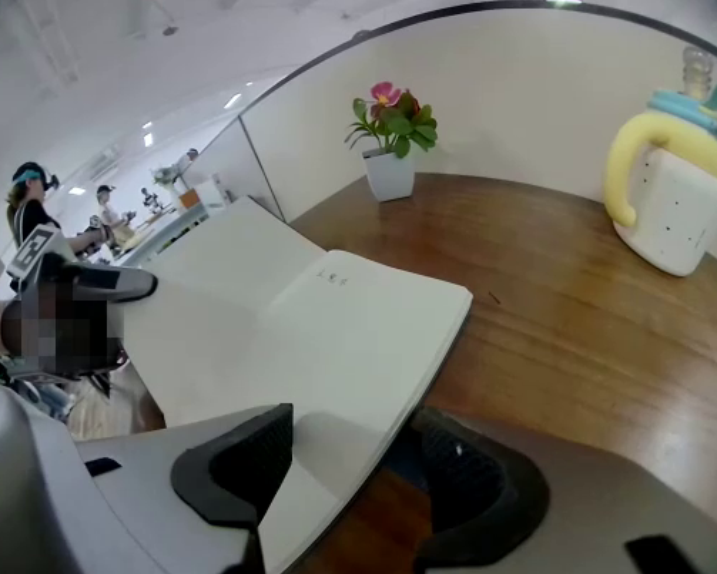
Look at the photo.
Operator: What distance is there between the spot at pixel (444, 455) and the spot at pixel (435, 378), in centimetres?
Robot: 5.0 cm
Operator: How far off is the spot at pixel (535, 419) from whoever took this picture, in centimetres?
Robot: 8.0 cm
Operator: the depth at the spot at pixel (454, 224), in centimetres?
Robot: 22.2 cm
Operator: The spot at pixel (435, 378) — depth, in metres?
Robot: 0.112 m
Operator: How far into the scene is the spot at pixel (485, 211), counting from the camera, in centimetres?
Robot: 22.8 cm
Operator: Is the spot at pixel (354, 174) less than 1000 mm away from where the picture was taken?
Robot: yep
